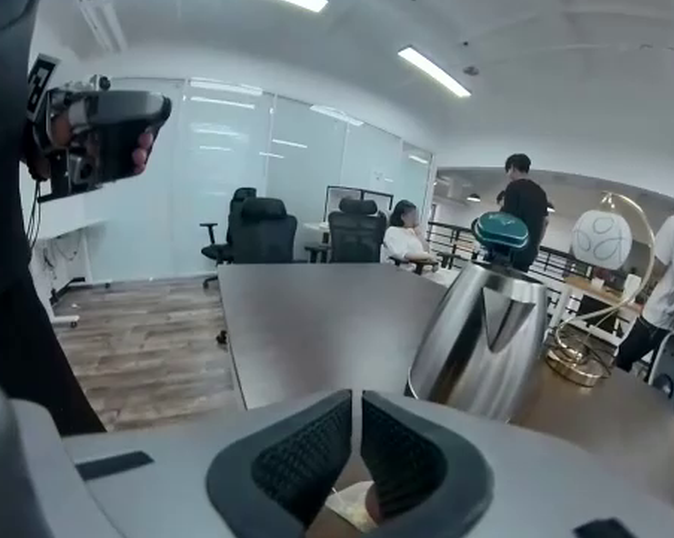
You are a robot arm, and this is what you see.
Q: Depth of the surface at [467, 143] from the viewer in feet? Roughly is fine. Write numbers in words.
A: twelve feet
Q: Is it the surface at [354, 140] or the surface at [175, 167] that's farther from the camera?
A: the surface at [354, 140]
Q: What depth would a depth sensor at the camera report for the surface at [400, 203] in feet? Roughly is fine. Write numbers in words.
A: seven feet
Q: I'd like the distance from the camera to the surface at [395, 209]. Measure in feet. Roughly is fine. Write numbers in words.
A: seven feet
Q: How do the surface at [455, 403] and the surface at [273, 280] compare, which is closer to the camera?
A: the surface at [455, 403]
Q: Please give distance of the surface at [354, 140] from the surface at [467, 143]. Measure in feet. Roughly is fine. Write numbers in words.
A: seven feet
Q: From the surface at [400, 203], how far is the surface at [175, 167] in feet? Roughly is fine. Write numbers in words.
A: eight feet
